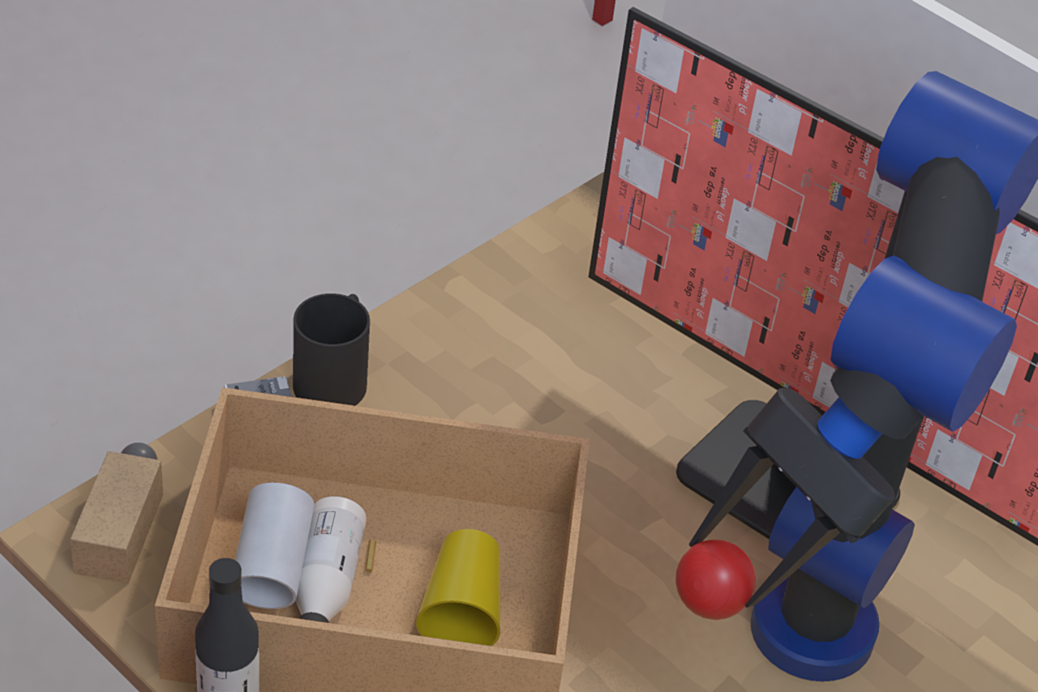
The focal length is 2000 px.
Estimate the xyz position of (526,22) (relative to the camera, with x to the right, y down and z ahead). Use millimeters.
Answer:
(16, -689, 4246)

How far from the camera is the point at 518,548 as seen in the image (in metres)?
2.18

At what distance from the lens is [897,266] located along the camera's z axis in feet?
5.20

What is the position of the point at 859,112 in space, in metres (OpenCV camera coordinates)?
(0.410, -0.281, 2.397)

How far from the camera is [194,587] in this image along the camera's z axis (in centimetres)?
209.9

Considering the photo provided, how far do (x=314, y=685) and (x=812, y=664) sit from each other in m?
0.51

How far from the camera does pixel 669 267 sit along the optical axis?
7.254 feet

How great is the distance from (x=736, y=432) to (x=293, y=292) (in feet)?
4.75

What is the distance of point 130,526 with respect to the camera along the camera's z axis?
208.1 centimetres

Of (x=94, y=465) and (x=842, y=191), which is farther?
(x=94, y=465)

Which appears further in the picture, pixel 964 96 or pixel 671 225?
pixel 671 225

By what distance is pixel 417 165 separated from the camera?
3875 millimetres

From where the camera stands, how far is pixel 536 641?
2.09 meters

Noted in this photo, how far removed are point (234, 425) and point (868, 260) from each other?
704 mm

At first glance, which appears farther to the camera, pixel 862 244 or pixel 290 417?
pixel 290 417

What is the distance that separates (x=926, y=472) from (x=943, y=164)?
57.0 cm

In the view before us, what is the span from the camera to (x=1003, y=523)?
2.09 metres
